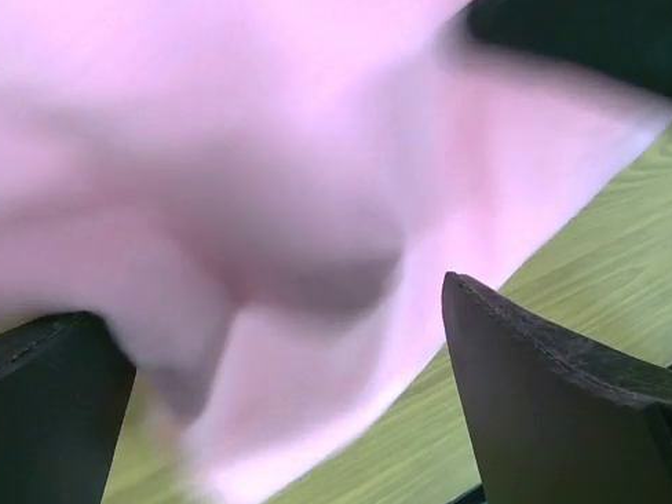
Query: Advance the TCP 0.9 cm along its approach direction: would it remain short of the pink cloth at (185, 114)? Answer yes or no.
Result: Yes
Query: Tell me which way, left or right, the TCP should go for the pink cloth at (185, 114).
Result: left
